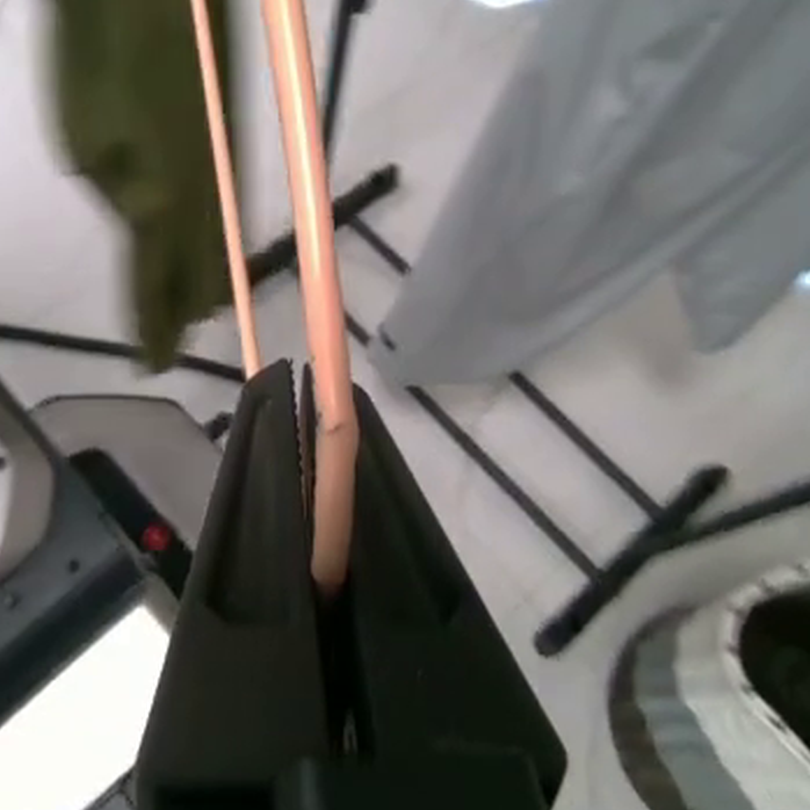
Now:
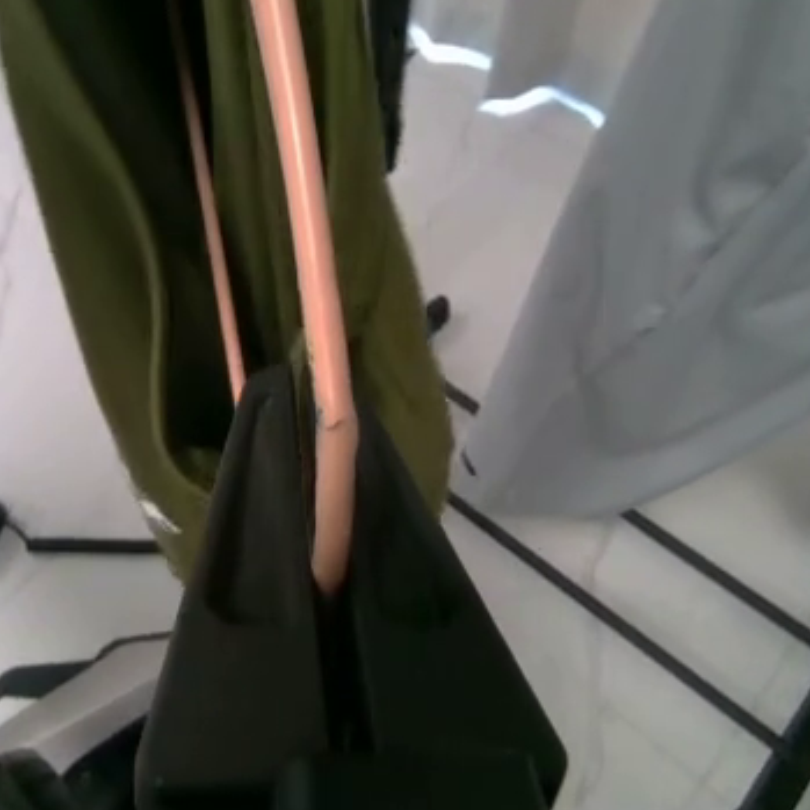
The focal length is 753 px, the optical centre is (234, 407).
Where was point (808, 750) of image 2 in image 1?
[614, 578]
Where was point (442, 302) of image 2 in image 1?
[390, 170]
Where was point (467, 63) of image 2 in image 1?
out of view
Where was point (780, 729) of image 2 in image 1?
[600, 563]
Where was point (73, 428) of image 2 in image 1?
[31, 230]
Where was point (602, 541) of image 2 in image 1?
[489, 397]
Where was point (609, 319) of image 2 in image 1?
[508, 128]
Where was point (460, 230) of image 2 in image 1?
[422, 109]
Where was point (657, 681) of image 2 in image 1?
[510, 515]
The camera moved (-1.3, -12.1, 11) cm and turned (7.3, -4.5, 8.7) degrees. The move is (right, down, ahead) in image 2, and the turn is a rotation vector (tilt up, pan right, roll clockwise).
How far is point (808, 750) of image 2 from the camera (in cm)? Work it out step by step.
In image 1: (614, 578)
Lens distortion: too large to triangulate
Estimated depth ≈ 85.8 cm
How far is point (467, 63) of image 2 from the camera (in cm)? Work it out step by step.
In image 1: out of view, so can't triangulate
Estimated depth ≈ 149.9 cm
